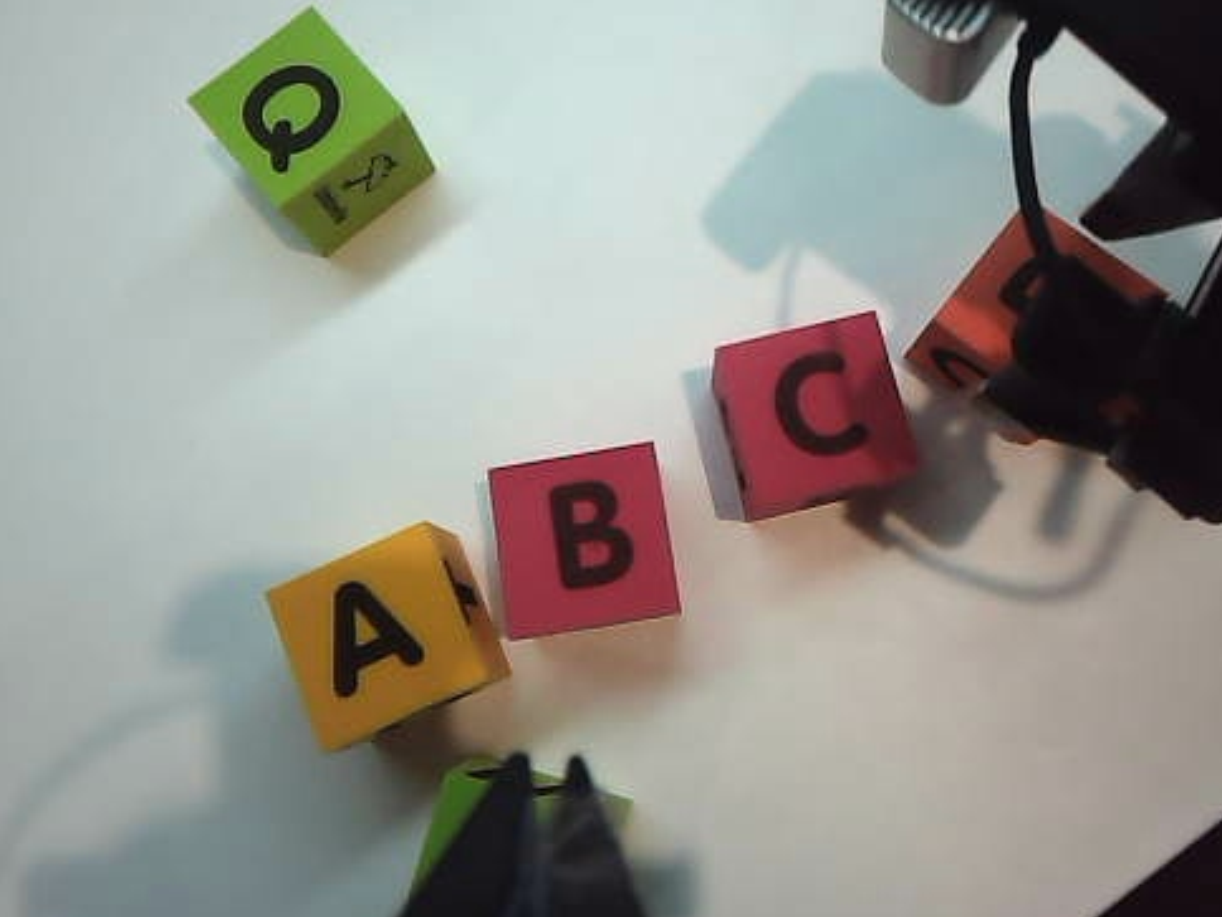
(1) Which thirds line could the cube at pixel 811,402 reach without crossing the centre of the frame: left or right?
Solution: Right
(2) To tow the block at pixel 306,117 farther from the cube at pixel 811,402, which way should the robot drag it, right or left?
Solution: Left
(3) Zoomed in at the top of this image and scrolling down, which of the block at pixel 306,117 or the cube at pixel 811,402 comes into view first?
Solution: The block
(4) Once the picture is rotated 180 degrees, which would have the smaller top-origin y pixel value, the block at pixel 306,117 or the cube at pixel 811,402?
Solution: The cube
